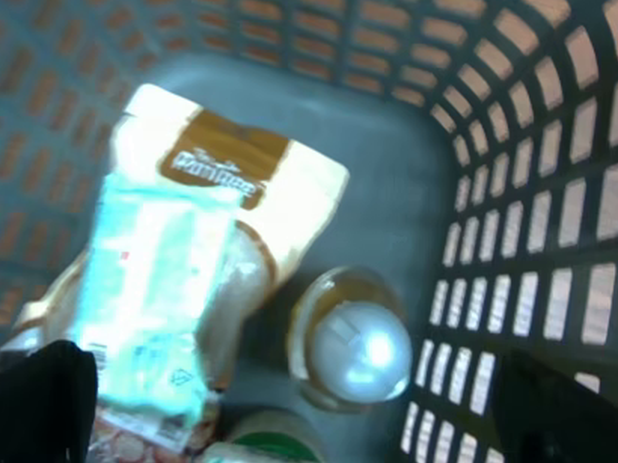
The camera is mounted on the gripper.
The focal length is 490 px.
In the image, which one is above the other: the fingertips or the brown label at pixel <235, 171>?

the brown label at pixel <235, 171>

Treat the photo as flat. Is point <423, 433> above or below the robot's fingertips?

below

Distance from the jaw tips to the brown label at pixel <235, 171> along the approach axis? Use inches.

8.3 inches

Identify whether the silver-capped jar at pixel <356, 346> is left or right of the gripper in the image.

right

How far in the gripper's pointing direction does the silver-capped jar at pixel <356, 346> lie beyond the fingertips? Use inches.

1.8 inches

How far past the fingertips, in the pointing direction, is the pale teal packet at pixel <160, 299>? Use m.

0.138 metres

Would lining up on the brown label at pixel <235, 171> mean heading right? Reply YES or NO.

NO

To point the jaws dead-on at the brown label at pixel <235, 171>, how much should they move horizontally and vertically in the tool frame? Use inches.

1.3 inches left, 1.9 inches down

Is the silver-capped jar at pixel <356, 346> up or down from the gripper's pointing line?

down

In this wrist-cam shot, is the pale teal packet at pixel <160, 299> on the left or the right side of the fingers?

left

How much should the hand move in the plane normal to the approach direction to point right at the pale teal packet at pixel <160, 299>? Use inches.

2.7 inches left, 3.6 inches down

